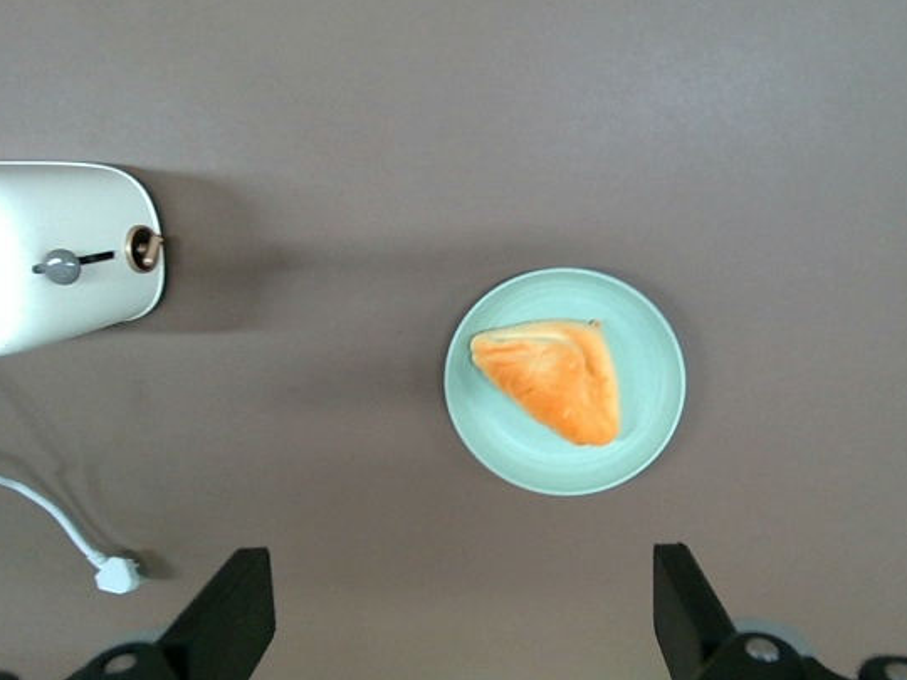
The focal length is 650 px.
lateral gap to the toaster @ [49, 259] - left 30.1 cm
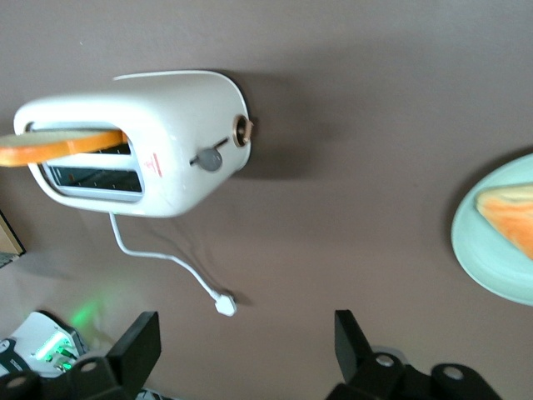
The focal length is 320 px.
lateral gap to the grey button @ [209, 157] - left 4.7 cm
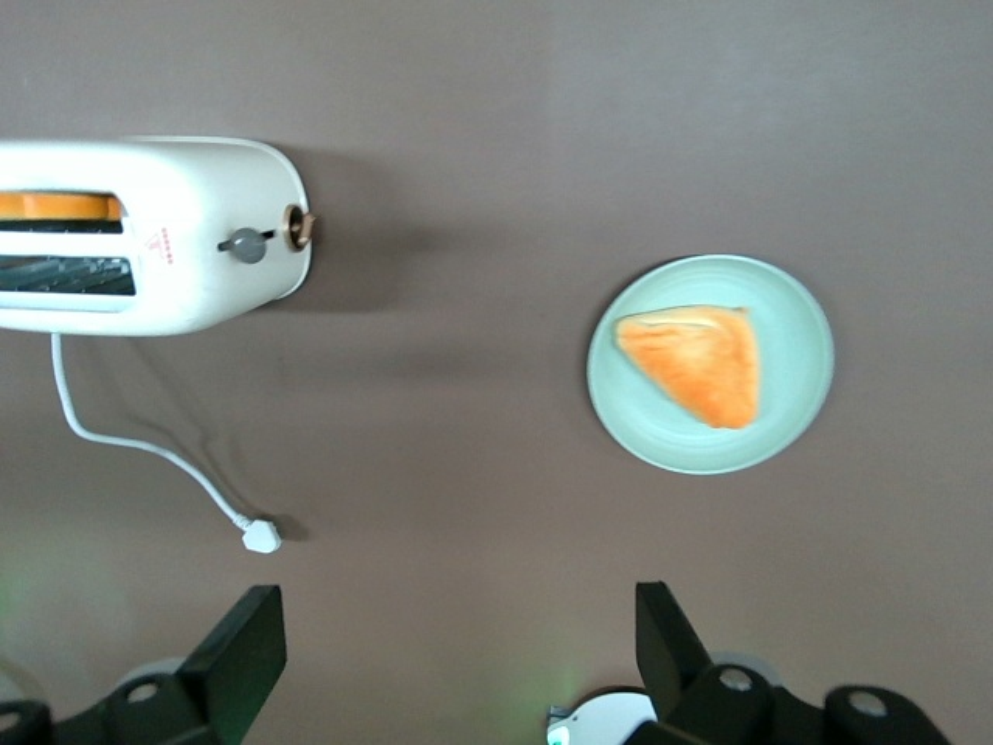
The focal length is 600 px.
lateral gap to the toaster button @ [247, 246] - left 16.2 cm
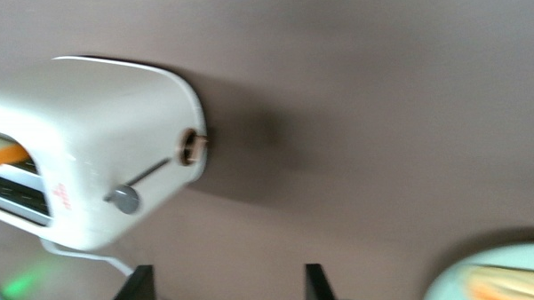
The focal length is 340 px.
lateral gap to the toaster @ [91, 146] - left 11.0 cm
